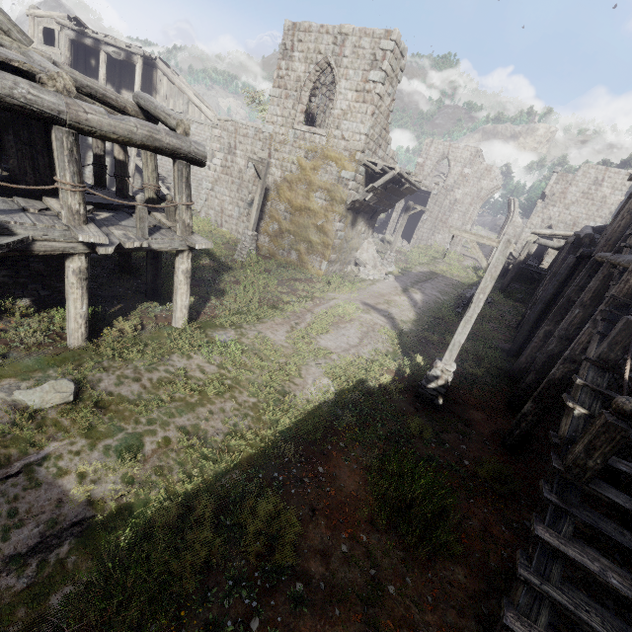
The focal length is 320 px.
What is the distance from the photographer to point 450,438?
7918mm

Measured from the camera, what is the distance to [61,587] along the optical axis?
349cm

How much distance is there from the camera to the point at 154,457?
5.12 metres

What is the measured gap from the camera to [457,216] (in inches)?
1389

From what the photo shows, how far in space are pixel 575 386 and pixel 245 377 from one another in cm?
672

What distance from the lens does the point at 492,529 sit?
5707 mm

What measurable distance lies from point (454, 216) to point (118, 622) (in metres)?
39.2

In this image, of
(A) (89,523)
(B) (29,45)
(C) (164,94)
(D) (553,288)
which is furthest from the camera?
(C) (164,94)

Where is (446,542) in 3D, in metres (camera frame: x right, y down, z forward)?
(2.18, 3.77, 5.26)

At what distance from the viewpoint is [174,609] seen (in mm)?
3625

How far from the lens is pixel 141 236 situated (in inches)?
295

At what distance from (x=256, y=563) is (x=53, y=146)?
26.3 ft

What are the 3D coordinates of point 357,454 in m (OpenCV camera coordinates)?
(0.87, 2.89, 6.58)

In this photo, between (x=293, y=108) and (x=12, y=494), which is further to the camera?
(x=293, y=108)

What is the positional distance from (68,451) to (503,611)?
6307mm

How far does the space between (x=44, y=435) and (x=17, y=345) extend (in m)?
3.28

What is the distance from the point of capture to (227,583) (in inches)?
157

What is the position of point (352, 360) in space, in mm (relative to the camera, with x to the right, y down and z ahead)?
(1128, 1406, 9891)

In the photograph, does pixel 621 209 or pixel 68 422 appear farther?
pixel 621 209

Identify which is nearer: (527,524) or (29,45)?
(527,524)

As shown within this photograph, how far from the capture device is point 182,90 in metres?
23.9

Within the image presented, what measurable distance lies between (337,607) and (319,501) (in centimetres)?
144

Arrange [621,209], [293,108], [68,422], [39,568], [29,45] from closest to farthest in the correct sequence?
[39,568]
[68,422]
[29,45]
[621,209]
[293,108]
